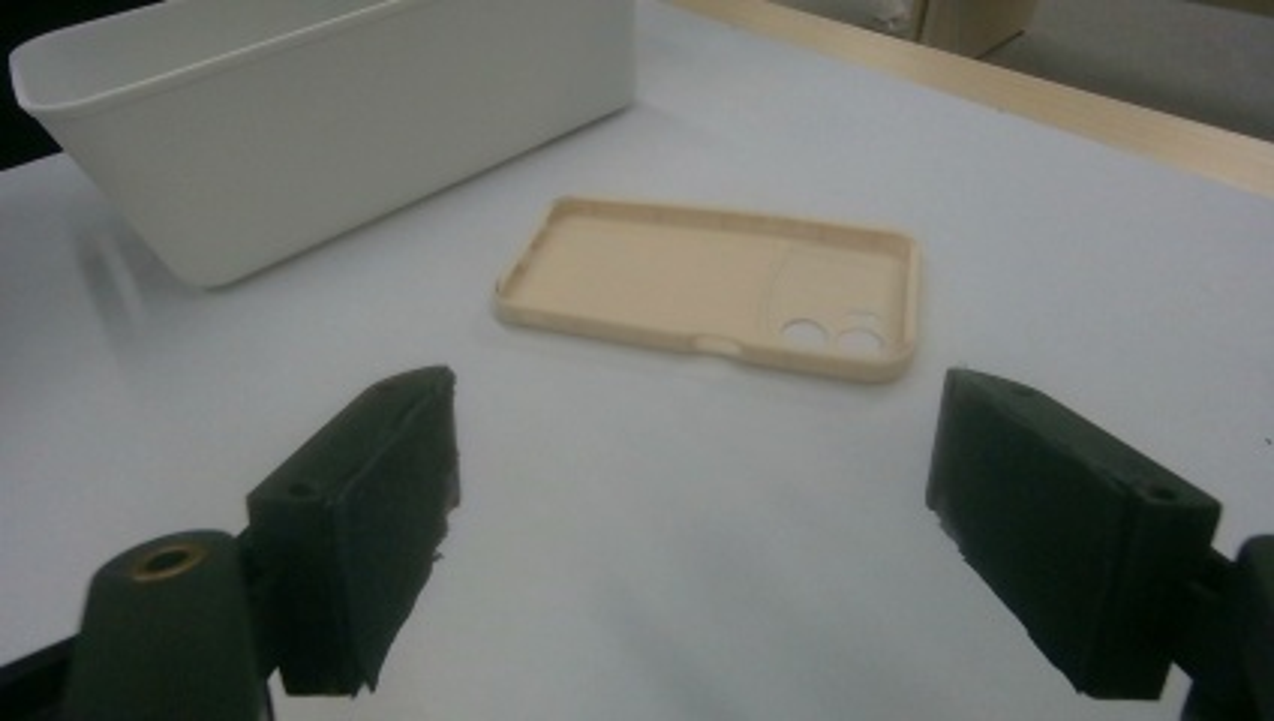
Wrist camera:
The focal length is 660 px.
I'd like the distance from the camera to the beige phone case at (719, 280). Tell me briefly.
I'd say 11.0 inches.
What's your best estimate of how long the beige phone case at (719, 280) is? Tell me briefly.
Roughly 6.7 inches.
Give me the depth of the white bin at (329, 103). Tell me briefly.
The white bin at (329, 103) sits about 11.1 inches away.
